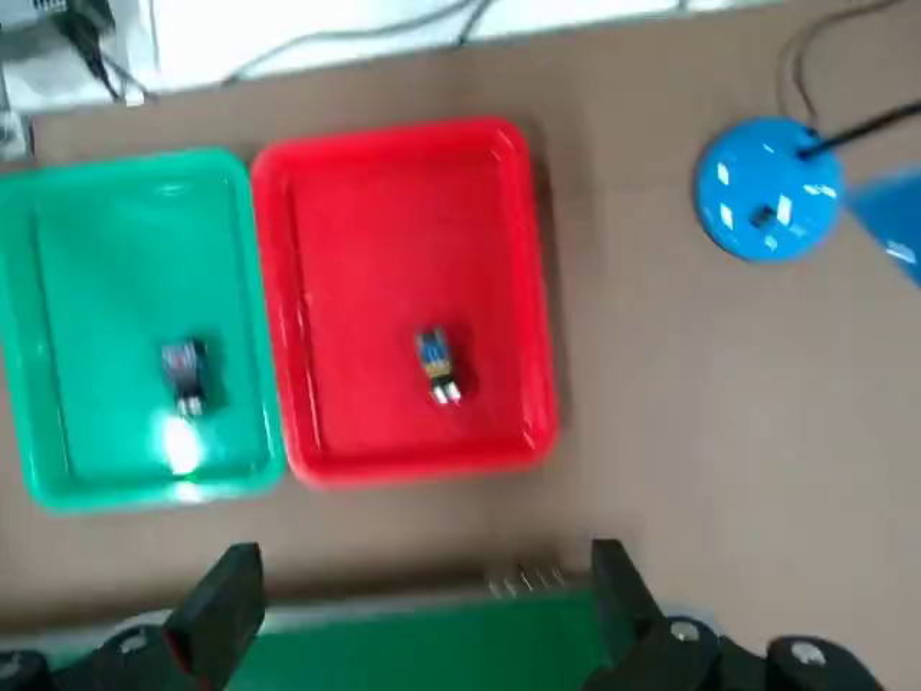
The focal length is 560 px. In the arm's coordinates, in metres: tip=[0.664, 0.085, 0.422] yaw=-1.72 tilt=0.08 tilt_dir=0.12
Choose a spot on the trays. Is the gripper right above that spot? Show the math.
Trays: at (525, 287)
Spot straight below the gripper: (463, 385)
Error right in the image ≈ 0.060 m
Error up in the image ≈ 0.096 m
Image right, in the arm's axes = (cos(yaw), sin(yaw)) = (cos(-1.72), sin(-1.72)) = (-0.149, -0.989)
Image up, in the arm's axes = (-sin(yaw), cos(yaw)) = (0.989, -0.149)
Move = error right × image right + error up × image up = 0.060 × (-0.149, -0.989) + 0.096 × (0.989, -0.149) = (0.086, -0.074) m
New position = tip + move = (0.664, 0.085) + (0.086, -0.074) = (0.750, 0.011) m
Distance to move = √(0.086² + (-0.074)²) = 0.113 m
Lined up (within 0.02 m)? 0.113 ≥ 0.02, so no
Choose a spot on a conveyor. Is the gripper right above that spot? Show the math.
Conveyor: at (433, 641)
Spot straight below the gripper: (463, 385)
Error right in the image ≈ -0.027 m
Error up in the image ≈ -0.228 m
Image right, in the arm's axes = (cos(yaw), sin(yaw)) = (cos(-1.72), sin(-1.72)) = (-0.149, -0.989)
Image up, in the arm's axes = (-sin(yaw), cos(yaw)) = (0.989, -0.149)
Move = error right × image right + error up × image up = -0.027 × (-0.149, -0.989) + (-0.228) × (0.989, -0.149) = (-0.221, 0.061) m
New position = tip + move = (0.664, 0.085) + (-0.221, 0.061) = (0.443, 0.146) m
Distance to move = √((-0.221)² + 0.061²) = 0.229 m
Lined up (within 0.02 m)? 0.229 ≥ 0.02, so no
